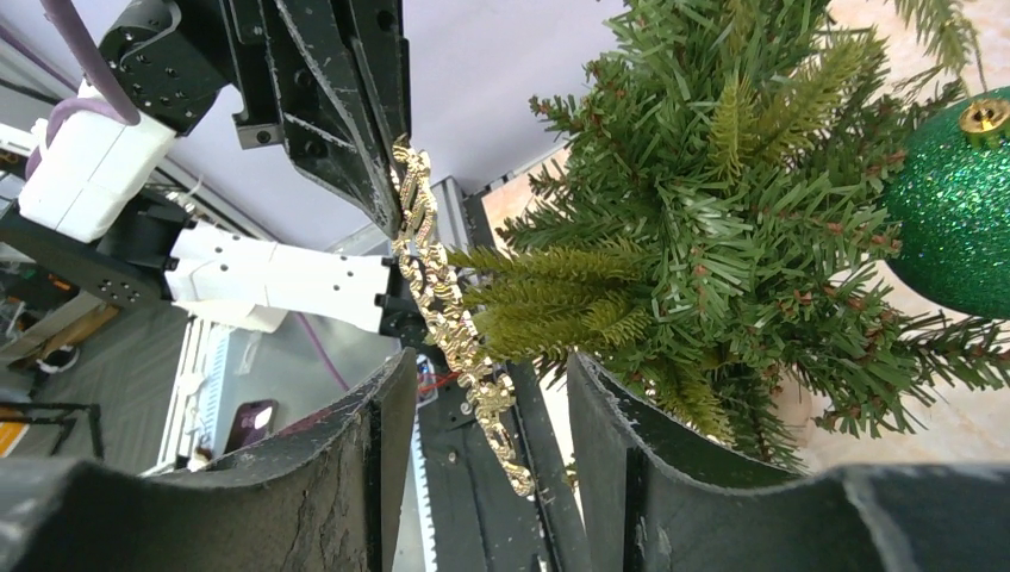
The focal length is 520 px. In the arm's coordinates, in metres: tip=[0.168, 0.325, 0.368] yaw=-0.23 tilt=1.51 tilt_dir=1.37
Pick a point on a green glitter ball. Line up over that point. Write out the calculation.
Green glitter ball: at (948, 191)
Going straight down, the gripper lands at: (694, 550)
Gap right in the picture ≈ 0.137 m
Gap up in the picture ≈ 0.045 m
Picture right, in the arm's axes = (cos(yaw), sin(yaw)) = (cos(-0.23), sin(-0.23)) = (0.974, -0.228)
Picture up, in the arm's axes = (-sin(yaw), cos(yaw)) = (0.228, 0.974)
Move = gap right × picture right + gap up × picture up = 0.137 × (0.974, -0.228) + 0.045 × (0.228, 0.974) = (0.144, 0.013) m
New position = tip + move = (0.168, 0.325) + (0.144, 0.013) = (0.312, 0.338) m
Length of the move = √(0.144² + 0.013²) = 0.145 m
Lined up already (within 0.02 m)? 0.145 ≥ 0.02, so no
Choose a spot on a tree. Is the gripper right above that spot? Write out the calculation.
Tree: at (703, 238)
Going straight down, the gripper lands at: (694, 550)
Gap right in the picture ≈ 0.065 m
Gap up in the picture ≈ 0.056 m
Picture right, in the arm's axes = (cos(yaw), sin(yaw)) = (cos(-0.23), sin(-0.23)) = (0.974, -0.228)
Picture up, in the arm's axes = (-sin(yaw), cos(yaw)) = (0.228, 0.974)
Move = gap right × picture right + gap up × picture up = 0.065 × (0.974, -0.228) + 0.056 × (0.228, 0.974) = (0.076, 0.040) m
New position = tip + move = (0.168, 0.325) + (0.076, 0.040) = (0.244, 0.365) m
Length of the move = √(0.076² + 0.040²) = 0.086 m
Lined up (within 0.02 m)? 0.086 ≥ 0.02, so no
